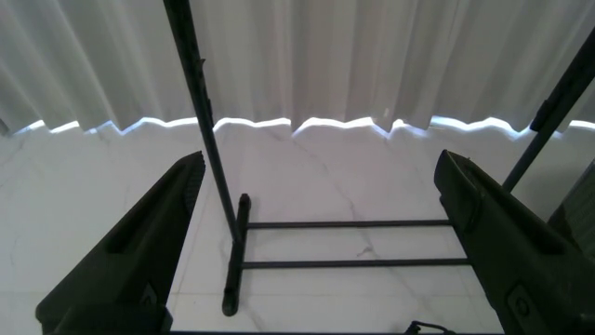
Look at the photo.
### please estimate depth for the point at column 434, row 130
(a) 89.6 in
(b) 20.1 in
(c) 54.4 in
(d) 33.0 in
c

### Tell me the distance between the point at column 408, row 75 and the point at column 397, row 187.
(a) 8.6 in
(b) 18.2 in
b

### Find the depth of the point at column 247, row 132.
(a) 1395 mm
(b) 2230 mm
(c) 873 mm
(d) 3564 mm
a

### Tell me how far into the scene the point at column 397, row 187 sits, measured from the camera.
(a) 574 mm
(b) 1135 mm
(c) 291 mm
b

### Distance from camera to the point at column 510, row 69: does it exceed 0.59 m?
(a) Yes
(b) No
a

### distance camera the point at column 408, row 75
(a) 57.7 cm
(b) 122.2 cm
b

